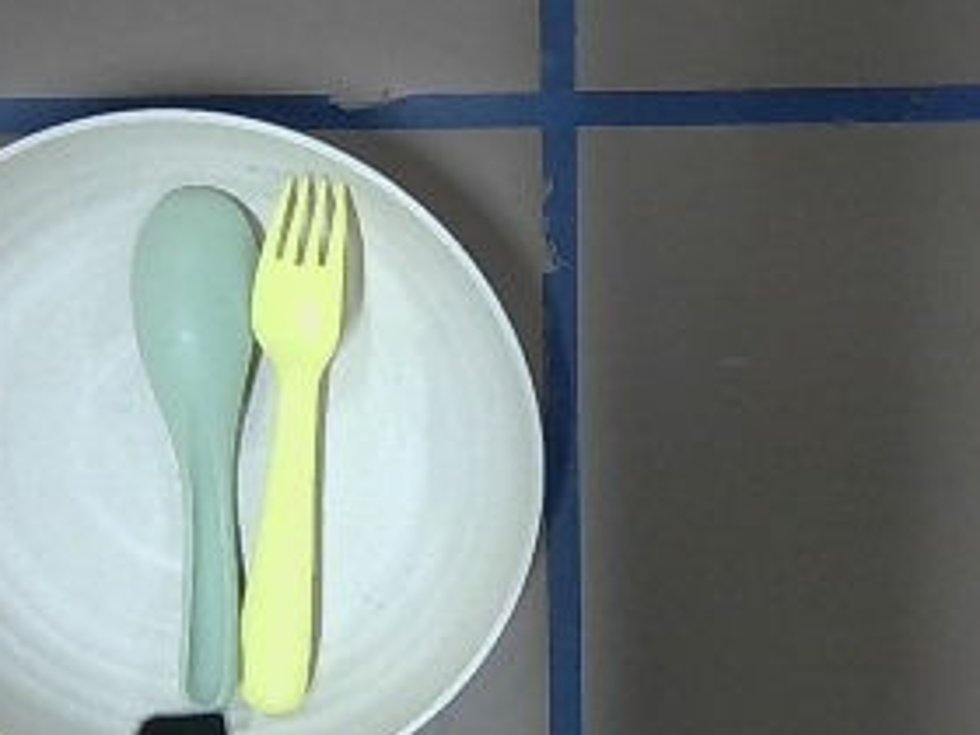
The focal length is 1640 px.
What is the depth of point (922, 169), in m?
0.463
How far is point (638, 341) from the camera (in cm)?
47.4
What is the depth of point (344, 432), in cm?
47.6
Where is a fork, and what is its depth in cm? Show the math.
Pixel: (299, 302)
Endpoints: (274, 712), (306, 178)
Span in pixels = sqrt((306 - 274)^2 + (712 - 178)^2) = 535 px
Physical span: about 15.6 cm
Distance from the camera = focal length * physical span / span in pixels = 1640 * 15.6 / 535 = 47.8 cm
